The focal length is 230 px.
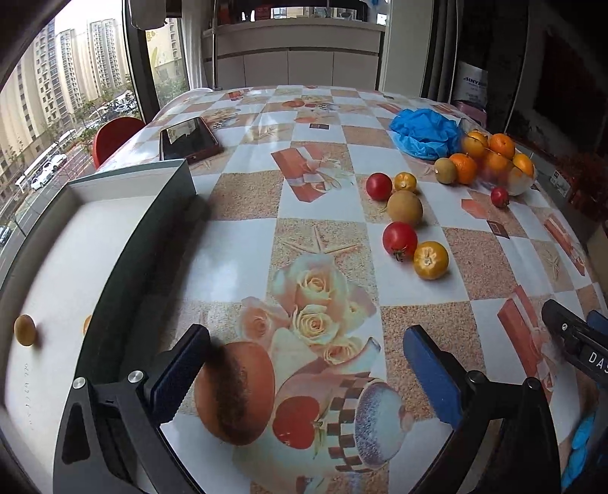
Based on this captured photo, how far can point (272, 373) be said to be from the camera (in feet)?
0.334

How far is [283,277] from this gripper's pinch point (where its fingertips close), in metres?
0.028

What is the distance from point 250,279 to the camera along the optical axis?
13.4 cm

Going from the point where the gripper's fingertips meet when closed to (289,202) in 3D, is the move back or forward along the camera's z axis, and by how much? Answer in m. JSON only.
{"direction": "forward", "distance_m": 0.045}

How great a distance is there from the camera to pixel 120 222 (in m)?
0.162

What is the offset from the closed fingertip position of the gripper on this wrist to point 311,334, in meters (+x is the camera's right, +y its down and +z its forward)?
(0.003, 0.003, -0.016)

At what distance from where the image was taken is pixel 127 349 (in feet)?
0.332

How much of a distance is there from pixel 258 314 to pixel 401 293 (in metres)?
0.082

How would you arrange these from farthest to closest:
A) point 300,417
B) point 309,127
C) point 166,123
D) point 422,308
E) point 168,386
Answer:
point 166,123 → point 309,127 → point 422,308 → point 300,417 → point 168,386

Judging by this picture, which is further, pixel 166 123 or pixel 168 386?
pixel 166 123

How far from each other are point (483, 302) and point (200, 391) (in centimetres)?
17.7

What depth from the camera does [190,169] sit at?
21.5 centimetres

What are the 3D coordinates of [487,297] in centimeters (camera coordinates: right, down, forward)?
(12.4, 2.6, 12.4)

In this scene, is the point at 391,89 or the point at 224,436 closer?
the point at 224,436

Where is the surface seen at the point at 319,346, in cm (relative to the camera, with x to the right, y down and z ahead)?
(0.6, 4.3, 11.1)

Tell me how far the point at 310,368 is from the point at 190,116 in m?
0.460

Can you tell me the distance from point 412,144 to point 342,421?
11.13 inches

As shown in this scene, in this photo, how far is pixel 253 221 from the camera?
16.3cm

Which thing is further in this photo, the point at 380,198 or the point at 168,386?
the point at 380,198

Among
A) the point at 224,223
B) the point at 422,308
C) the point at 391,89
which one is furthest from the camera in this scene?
the point at 391,89

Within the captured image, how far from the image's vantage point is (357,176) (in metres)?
0.200

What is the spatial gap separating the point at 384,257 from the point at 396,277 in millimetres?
17

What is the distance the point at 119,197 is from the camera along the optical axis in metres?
0.184

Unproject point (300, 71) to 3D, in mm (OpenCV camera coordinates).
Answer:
(-40, -1202, 1139)

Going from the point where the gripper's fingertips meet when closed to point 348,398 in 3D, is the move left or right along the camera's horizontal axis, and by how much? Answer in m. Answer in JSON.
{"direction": "right", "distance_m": 0.020}

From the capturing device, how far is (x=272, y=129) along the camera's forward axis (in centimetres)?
27.1

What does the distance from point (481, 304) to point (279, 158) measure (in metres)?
0.217
